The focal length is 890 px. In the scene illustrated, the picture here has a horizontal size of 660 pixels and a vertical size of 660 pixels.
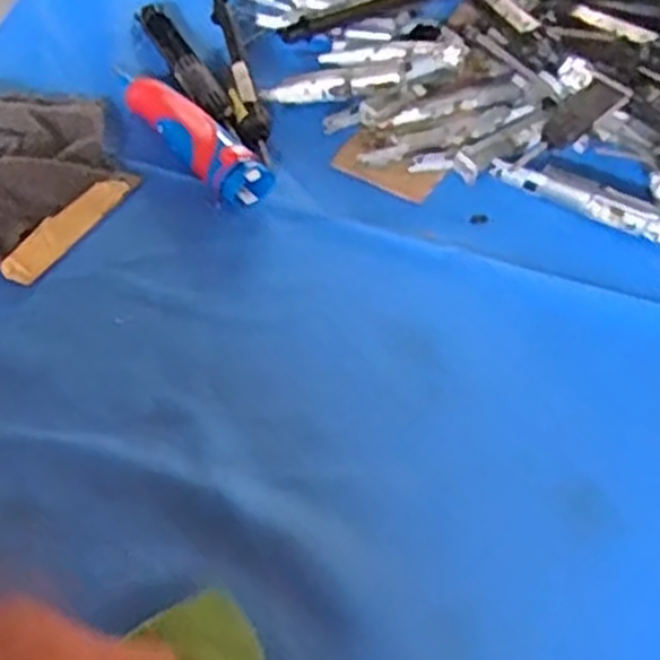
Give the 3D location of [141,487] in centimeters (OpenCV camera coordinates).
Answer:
(-9.6, 8.0, 44.2)

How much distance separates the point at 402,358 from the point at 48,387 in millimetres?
196

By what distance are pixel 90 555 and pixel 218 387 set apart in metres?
0.114

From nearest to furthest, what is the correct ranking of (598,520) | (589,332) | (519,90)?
1. (598,520)
2. (589,332)
3. (519,90)

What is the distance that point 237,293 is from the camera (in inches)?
20.57

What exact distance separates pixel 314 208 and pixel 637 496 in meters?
0.252

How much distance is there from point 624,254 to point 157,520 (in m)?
0.317

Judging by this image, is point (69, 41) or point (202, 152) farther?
point (69, 41)

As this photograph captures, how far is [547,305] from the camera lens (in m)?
0.529

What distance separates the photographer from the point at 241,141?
23.29 inches

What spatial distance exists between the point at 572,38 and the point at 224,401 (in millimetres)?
318

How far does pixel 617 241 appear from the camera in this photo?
56.0 centimetres

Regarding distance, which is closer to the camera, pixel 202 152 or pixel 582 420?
pixel 582 420

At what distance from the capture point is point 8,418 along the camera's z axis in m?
0.455

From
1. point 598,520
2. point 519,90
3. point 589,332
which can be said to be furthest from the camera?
point 519,90

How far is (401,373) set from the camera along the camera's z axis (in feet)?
1.634

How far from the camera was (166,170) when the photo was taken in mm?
574

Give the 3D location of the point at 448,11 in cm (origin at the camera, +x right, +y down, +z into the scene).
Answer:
(8.3, -22.9, 67.3)

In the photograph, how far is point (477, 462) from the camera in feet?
1.549

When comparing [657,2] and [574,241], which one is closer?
[574,241]

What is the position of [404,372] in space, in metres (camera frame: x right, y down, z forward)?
(0.040, 0.024, 0.498)

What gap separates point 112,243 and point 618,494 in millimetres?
316

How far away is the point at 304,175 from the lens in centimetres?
58.6
